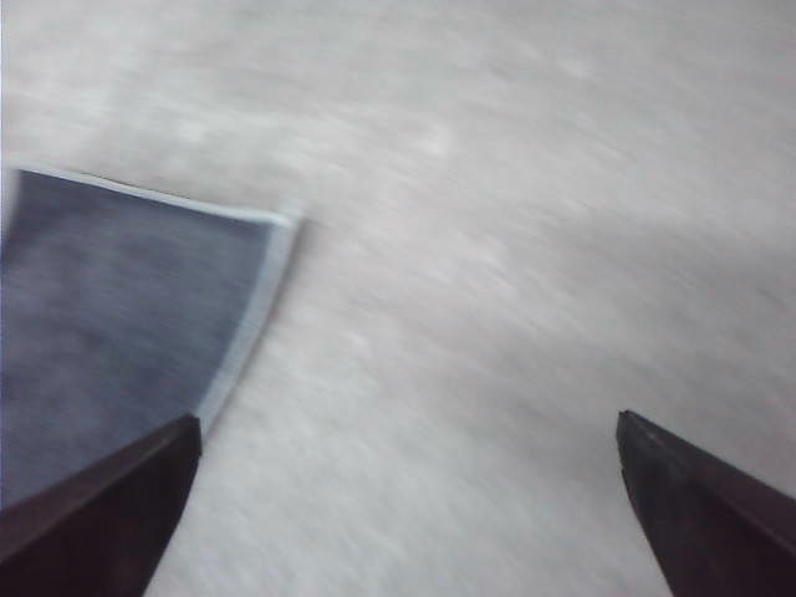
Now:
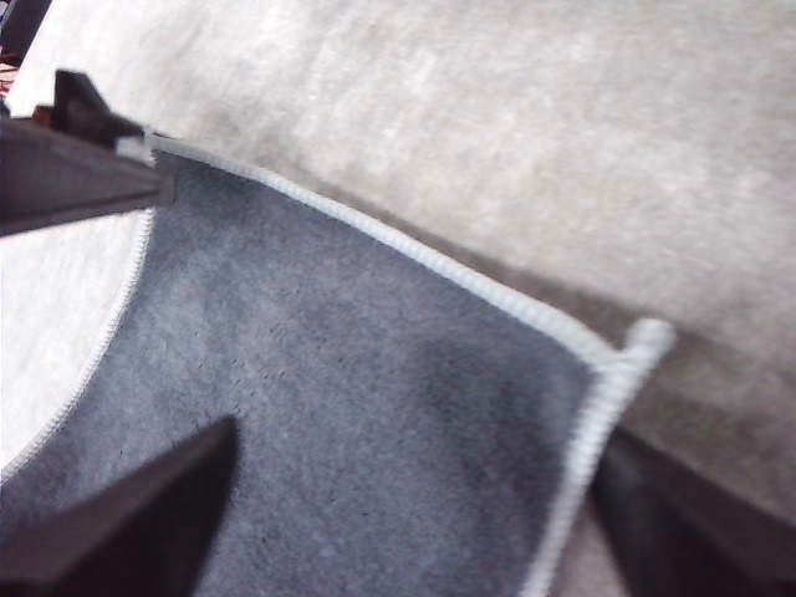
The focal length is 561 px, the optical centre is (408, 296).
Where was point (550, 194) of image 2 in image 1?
[264, 180]
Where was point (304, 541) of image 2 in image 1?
[141, 354]
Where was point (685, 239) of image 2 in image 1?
[312, 189]
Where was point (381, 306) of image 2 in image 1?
[182, 238]
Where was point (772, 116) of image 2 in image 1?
[339, 147]
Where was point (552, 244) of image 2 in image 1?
[265, 198]
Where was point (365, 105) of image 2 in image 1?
[168, 148]
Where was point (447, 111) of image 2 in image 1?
[215, 150]
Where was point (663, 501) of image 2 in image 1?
on the gripper
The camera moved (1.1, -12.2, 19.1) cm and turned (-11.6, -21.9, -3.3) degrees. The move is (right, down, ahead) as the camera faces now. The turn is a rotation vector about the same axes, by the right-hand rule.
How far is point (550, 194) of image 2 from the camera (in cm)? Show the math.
In image 1: (264, 180)
Lens distortion: small
Without the rotation = (264, 180) rotated by (11.6, 21.9, 3.3) degrees = (491, 55)
Disparity in y = 55 − 194 = -139 px
Pixels from centre = 55 − 296 = -241 px
Depth = (focal length × move down − pixels from centre × move ahead) ÷ disparity = (561 × (-12.2) − (-241) × 19.1) ÷ (-139) = (-6844.2 − (-4603.1)) ÷ (-139) = -2241.1 ÷ (-139) = 16.1 cm
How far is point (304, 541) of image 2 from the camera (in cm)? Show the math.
In image 1: (141, 354)
Lens distortion: small
Without the rotation = (141, 354) rotated by (11.6, 21.9, 3.3) degrees = (374, 230)
Disparity in y = 230 − 541 = -311 px
Pixels from centre = 230 − 296 = -66 px
Depth = (focal length × move down − pixels from centre × move ahead) ÷ disparity = (561 × (-12.2) − (-66) × 19.1) ÷ (-311) = (-6844.2 − (-1260.6)) ÷ (-311) = -5583.6 ÷ (-311) = 18.0 cm
